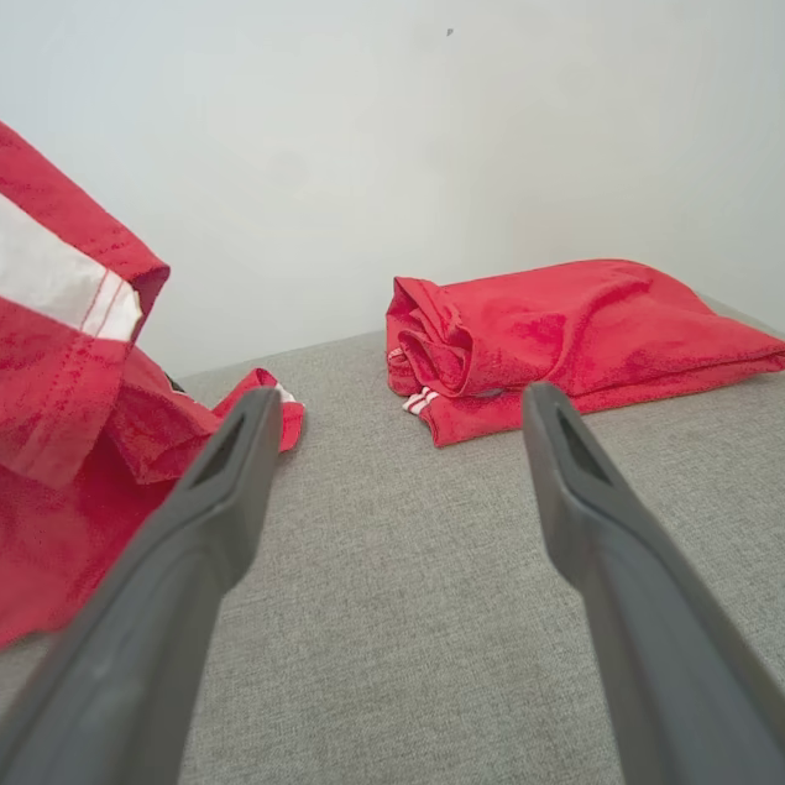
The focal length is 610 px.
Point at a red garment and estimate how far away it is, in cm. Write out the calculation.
Location: (595, 326)
Endpoints: (389, 365), (760, 331)
Apparent size = √((760 − 389)² + (365 − 331)²) = 373 px
Actual size ≈ 21.0 cm
Depth = focal length × actual size / apparent size = 610 × 21.0 / 373 = 34.3 cm
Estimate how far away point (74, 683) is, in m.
0.06
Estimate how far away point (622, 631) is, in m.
0.07
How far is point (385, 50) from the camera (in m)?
0.53
